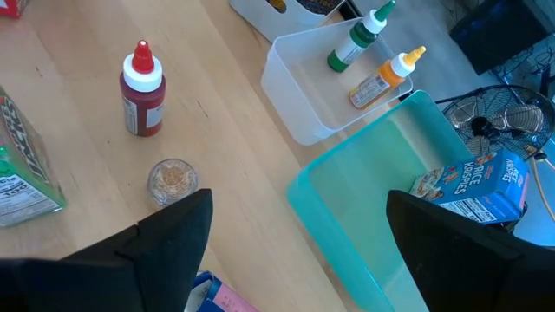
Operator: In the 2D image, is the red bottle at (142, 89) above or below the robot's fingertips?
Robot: The red bottle at (142, 89) appears above the robot's fingertips in the 2D image.
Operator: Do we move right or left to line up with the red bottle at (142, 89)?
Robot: The red bottle at (142, 89)? left.
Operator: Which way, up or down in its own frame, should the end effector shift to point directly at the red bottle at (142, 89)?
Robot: Move the gripper up.
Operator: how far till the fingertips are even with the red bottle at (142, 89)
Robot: I'd say 0.123 meters.
